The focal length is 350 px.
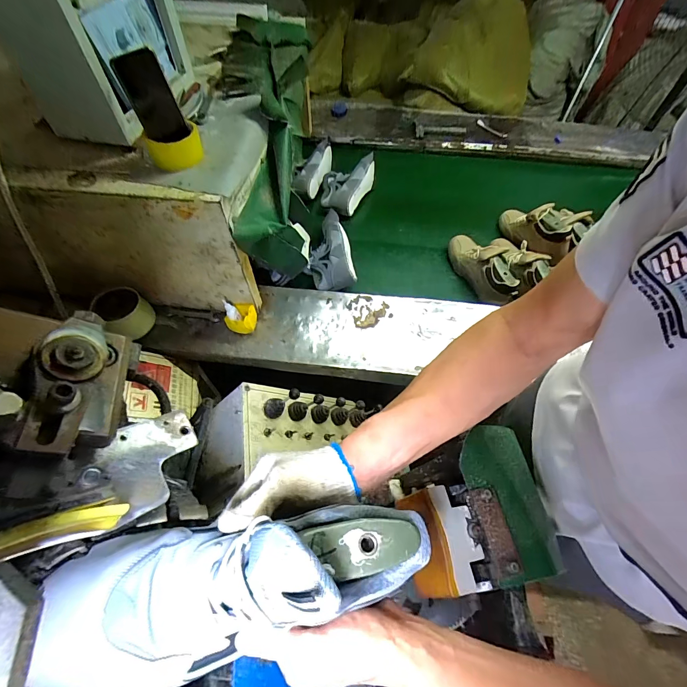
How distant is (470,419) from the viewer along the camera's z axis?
15.07 inches

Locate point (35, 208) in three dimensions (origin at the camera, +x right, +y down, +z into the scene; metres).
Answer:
(-0.596, -0.262, 0.672)

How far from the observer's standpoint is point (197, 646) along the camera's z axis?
266 millimetres

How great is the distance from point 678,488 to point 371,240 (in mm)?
982

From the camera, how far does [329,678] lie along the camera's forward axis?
0.270 meters

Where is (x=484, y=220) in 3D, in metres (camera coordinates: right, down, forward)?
(0.532, -0.465, 1.314)

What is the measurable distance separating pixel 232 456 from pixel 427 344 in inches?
20.47

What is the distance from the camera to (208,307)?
2.962 feet

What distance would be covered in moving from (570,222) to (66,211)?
3.988 ft

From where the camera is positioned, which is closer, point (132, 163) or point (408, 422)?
point (408, 422)

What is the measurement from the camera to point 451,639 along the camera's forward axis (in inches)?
11.35

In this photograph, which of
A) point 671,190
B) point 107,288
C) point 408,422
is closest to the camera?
point 671,190

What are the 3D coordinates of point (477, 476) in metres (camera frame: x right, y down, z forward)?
(0.160, 0.158, 0.413)

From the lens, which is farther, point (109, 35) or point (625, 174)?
point (625, 174)

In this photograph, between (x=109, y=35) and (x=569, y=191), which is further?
(x=569, y=191)

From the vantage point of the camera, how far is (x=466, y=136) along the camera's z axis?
1.263 metres

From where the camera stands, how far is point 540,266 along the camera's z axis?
0.919 m

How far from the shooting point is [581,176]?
4.154ft

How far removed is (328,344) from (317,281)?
0.205 meters

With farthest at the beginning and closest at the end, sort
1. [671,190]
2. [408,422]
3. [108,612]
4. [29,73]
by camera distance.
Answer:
[29,73]
[408,422]
[108,612]
[671,190]

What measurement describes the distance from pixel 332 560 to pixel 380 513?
7.1cm

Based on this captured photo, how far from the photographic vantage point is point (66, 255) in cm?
76.8

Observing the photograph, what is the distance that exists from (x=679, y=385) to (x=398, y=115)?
1489mm
